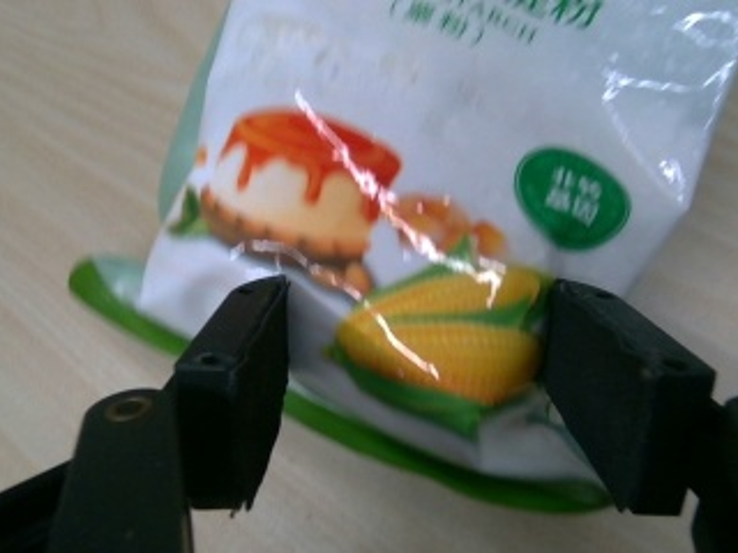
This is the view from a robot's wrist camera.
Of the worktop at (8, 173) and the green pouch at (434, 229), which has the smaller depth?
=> The green pouch, by the look of it.
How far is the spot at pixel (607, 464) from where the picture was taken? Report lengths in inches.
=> Estimated at 3.0 inches.
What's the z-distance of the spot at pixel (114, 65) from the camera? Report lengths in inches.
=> About 7.5 inches.
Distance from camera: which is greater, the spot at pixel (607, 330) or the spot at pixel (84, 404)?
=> The spot at pixel (84, 404) lies farther out.
